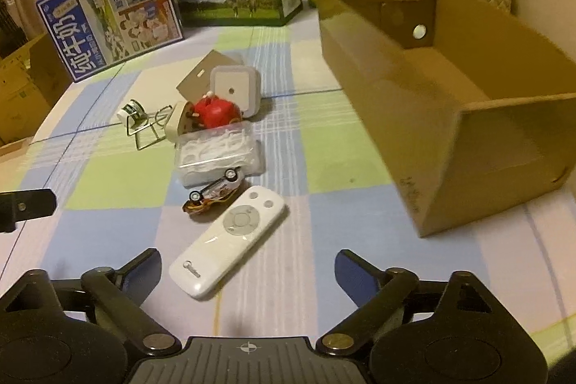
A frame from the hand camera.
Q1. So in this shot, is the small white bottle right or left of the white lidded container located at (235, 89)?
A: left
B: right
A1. A

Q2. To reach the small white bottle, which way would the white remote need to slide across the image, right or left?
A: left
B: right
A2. A

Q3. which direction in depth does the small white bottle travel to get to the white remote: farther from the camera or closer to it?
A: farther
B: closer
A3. B

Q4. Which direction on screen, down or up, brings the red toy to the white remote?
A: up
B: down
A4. B

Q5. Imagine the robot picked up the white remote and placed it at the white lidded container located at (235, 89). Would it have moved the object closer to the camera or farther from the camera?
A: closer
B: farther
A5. B

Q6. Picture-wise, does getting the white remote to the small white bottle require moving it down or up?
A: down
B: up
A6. B

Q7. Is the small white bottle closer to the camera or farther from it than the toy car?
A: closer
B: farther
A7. B

